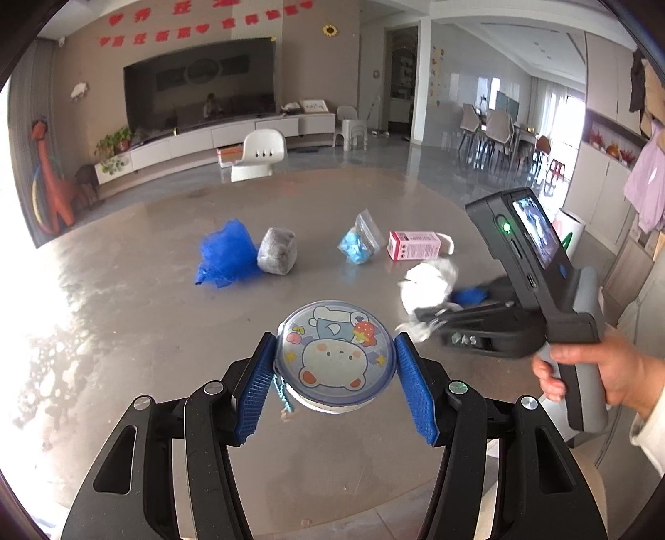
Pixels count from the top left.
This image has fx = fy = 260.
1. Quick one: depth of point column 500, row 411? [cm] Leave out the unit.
6
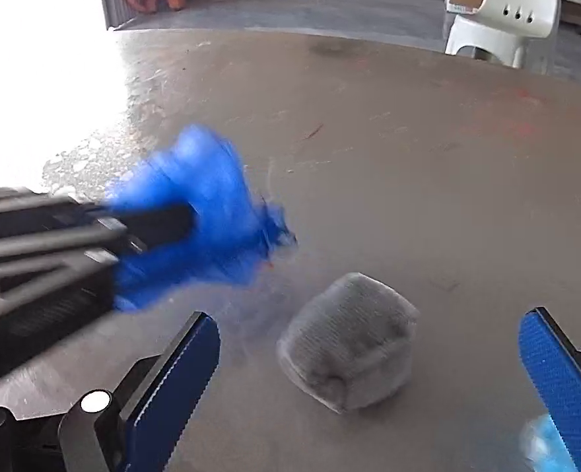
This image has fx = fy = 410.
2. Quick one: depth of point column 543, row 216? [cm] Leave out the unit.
24
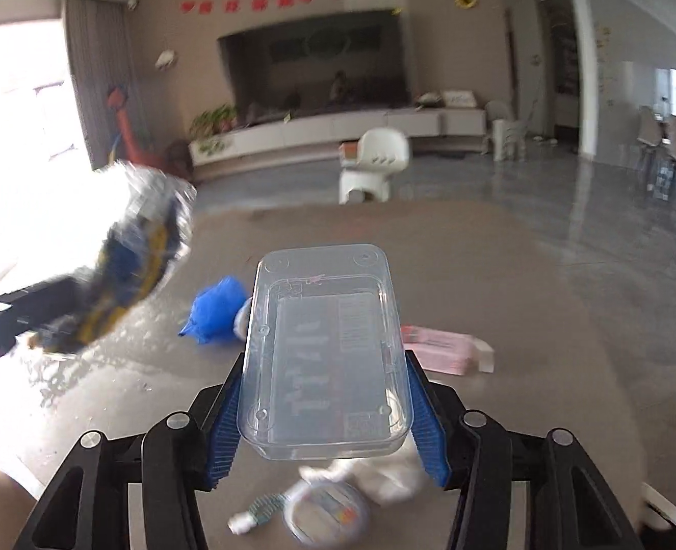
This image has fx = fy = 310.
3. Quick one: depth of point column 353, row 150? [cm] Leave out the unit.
243
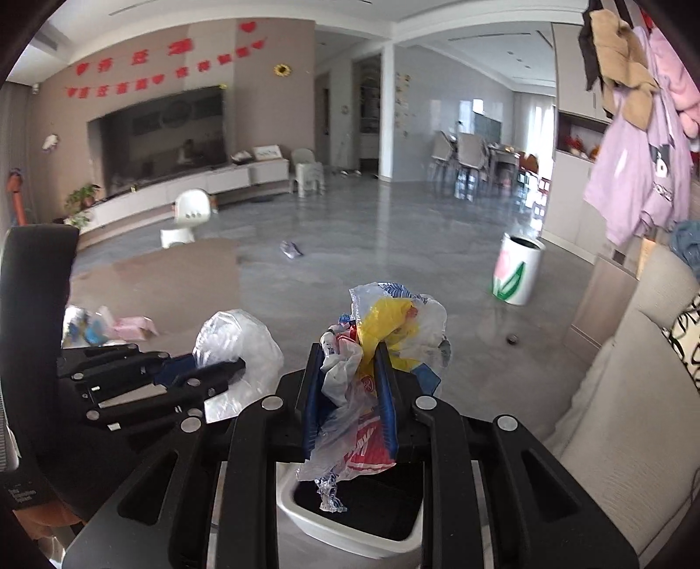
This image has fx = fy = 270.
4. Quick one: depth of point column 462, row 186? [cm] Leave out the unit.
339
